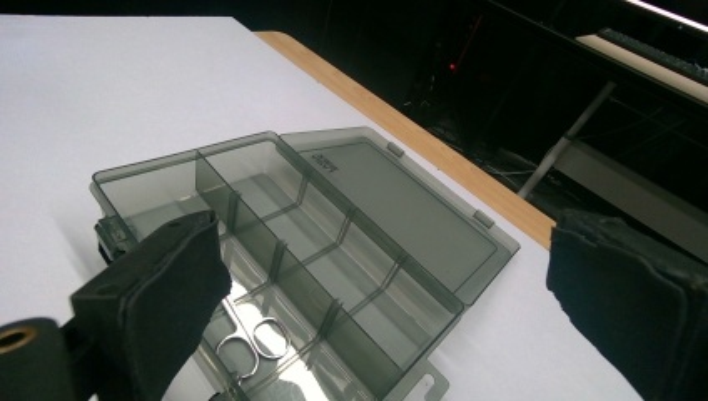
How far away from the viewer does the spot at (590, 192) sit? 1665 mm.
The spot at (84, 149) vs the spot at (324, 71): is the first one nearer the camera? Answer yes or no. Yes.
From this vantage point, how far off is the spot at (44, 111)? 290 mm.
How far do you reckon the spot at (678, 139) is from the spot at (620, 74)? 700 mm.
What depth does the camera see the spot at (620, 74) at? 876 mm.
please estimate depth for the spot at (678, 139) 1315 mm.
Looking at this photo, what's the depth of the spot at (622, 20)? 1275 mm.
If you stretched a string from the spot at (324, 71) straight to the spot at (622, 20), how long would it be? 1303 mm.
